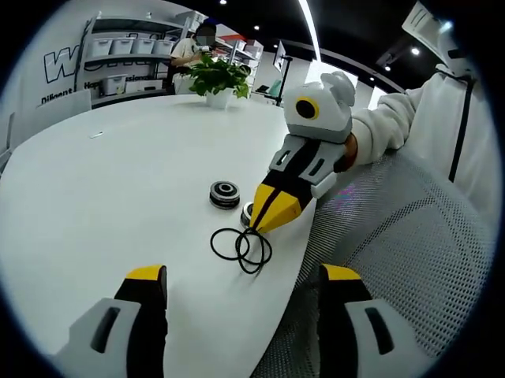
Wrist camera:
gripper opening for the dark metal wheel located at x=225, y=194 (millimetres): 40
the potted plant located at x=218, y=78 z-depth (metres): 0.699
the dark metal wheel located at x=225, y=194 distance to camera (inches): 8.7
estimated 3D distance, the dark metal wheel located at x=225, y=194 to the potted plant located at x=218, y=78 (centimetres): 76.6
